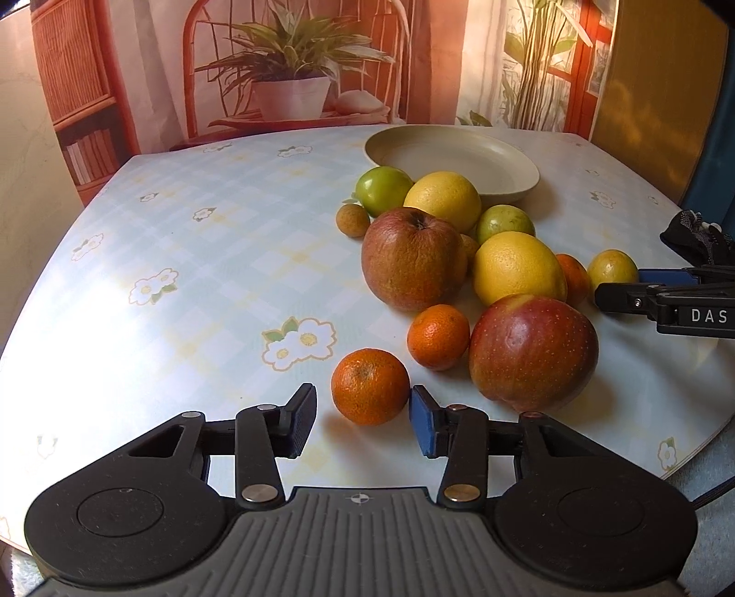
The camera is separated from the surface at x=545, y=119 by 0.605 meters.
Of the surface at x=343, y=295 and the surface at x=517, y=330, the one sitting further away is the surface at x=343, y=295.
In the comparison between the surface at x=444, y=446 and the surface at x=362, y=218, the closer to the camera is the surface at x=444, y=446.
